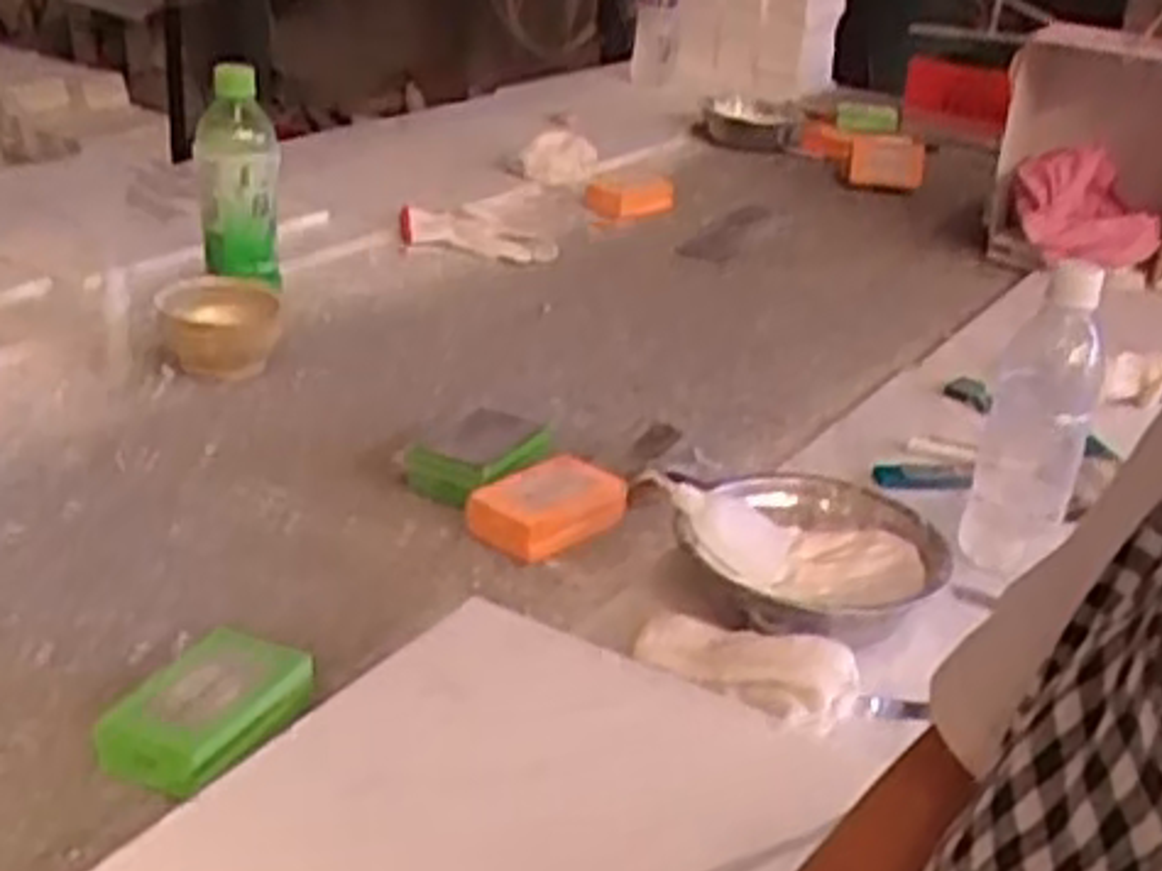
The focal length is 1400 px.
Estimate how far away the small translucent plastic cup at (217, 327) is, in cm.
109.7
